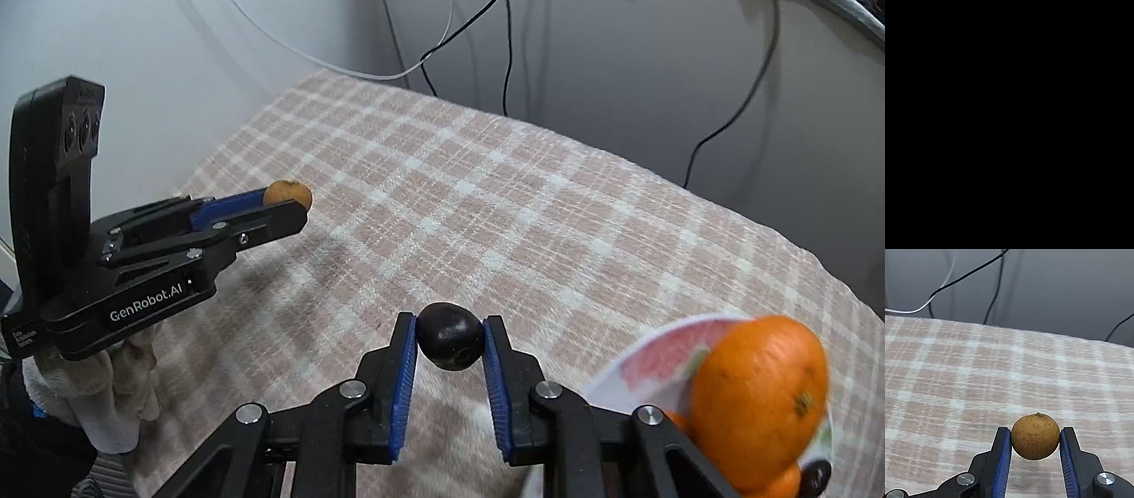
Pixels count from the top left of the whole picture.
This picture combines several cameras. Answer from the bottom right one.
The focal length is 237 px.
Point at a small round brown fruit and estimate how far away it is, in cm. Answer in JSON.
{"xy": [1035, 436], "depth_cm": 11.1}
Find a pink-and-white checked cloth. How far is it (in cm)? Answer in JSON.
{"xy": [925, 395], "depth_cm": 18.5}
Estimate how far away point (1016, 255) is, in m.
0.361
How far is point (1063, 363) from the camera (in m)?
0.255
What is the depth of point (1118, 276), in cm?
39.1
